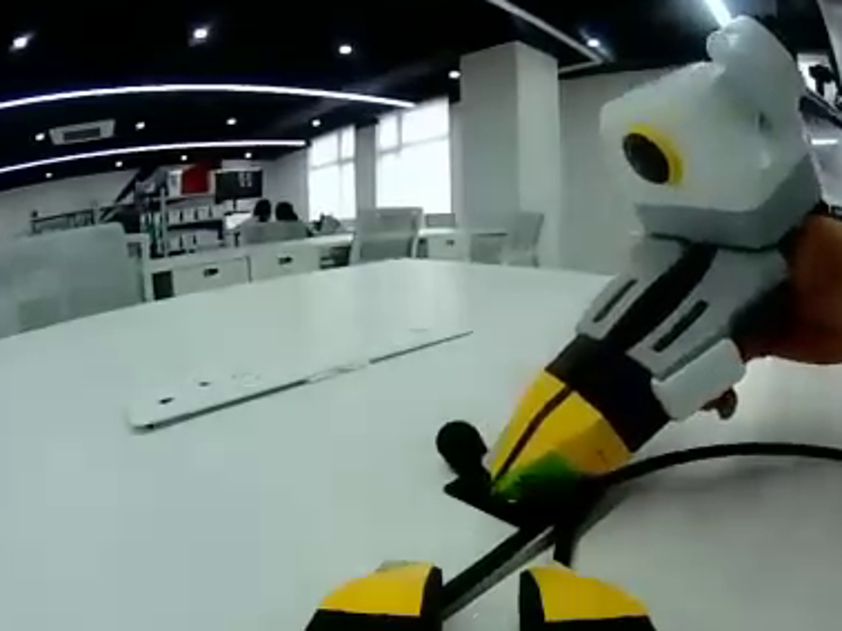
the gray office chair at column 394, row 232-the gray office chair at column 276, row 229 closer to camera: the gray office chair at column 394, row 232
